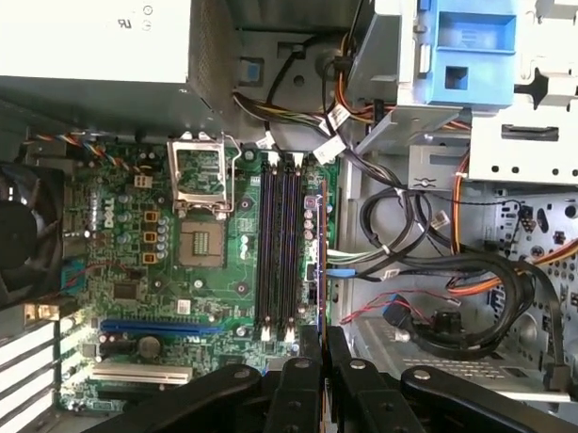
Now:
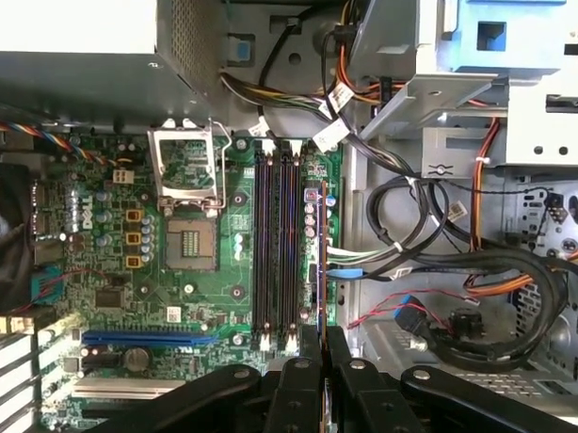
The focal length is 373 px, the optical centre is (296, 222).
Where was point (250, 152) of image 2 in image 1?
[257, 163]
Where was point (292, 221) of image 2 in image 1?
[293, 225]
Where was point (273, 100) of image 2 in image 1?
[278, 116]
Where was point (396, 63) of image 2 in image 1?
[388, 88]
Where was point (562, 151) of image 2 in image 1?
[514, 170]
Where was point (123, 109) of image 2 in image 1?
[147, 123]
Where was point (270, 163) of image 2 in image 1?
[275, 172]
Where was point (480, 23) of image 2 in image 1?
[448, 67]
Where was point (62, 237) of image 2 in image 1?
[86, 234]
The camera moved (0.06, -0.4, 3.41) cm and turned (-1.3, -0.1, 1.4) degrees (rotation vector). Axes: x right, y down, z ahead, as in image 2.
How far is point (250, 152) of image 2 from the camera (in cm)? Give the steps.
Match in image 1: (257, 163)
Lens distortion: small
Corrected for the turn = (257, 163) rotated by (1.3, 0.1, -1.4) degrees = (256, 155)
Shift in x = 256 - 250 = 6 px, too small to triangulate
Depth by eye: about 29.2 cm
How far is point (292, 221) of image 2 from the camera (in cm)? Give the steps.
Match in image 1: (293, 225)
Lens distortion: small
Corrected for the turn = (293, 225) rotated by (1.3, 0.1, -1.4) degrees = (294, 217)
Shift in y = 217 - 221 = -4 px, too small to triangulate
Depth by eye: about 29.0 cm
